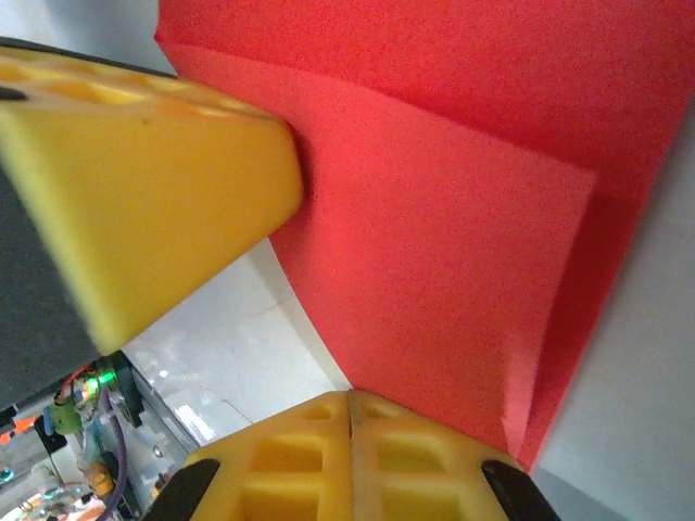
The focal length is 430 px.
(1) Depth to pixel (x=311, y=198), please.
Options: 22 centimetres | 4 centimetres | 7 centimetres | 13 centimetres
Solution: 7 centimetres
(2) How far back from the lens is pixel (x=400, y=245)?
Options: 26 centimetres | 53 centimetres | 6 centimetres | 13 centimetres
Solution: 6 centimetres
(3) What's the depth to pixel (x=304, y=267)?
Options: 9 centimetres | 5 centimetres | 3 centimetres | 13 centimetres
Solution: 9 centimetres
